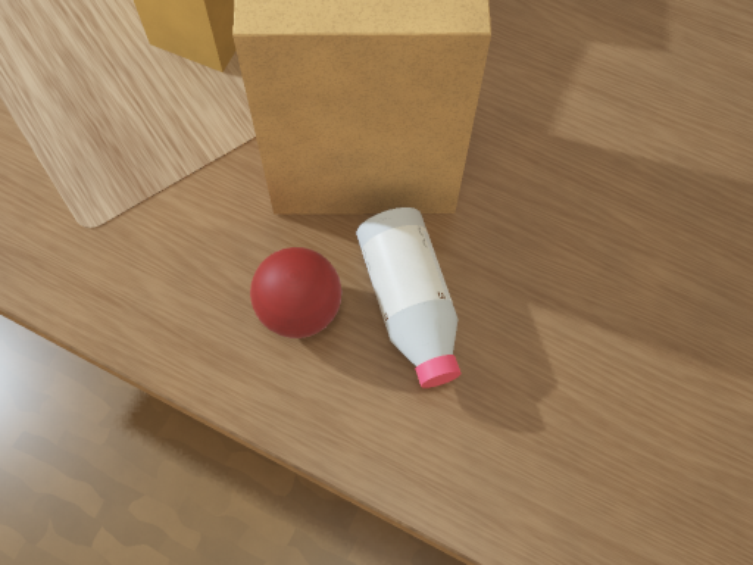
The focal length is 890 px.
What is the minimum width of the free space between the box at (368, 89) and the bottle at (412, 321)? Roughly 0.014 metres
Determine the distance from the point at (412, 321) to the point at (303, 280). Roughly 0.082 metres
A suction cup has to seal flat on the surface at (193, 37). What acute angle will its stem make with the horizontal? Roughly 0 deg
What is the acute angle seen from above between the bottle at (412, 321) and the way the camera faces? Roughly 18 deg
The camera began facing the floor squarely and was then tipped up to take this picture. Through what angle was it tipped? Roughly 21 deg
